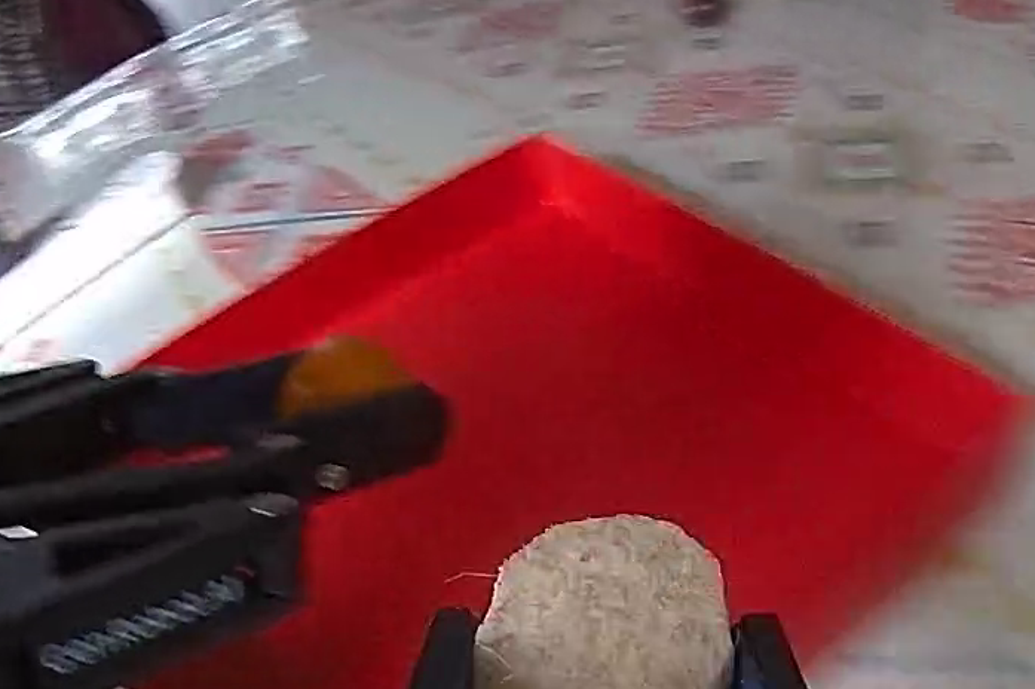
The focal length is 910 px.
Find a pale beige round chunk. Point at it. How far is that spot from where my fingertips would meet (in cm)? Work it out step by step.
Where the fingertips would meet: at (602, 649), depth ≈ 12.9 cm
Pale beige round chunk: at (602, 665), depth ≈ 10.2 cm
Ahead = object depth − fingertip depth = 10.2 − 12.9 = -2.7 cm
Right of the fingertips ≈ 0.0 cm
Down from the fingertips ≈ -0.6 cm
Straight-line distance = √(ahead² + right² + down²) = √((-2.7)² + 0.0² + (-0.6)²) = 2.8 cm
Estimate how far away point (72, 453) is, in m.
0.184
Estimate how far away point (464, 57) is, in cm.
53.1
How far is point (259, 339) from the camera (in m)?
0.332
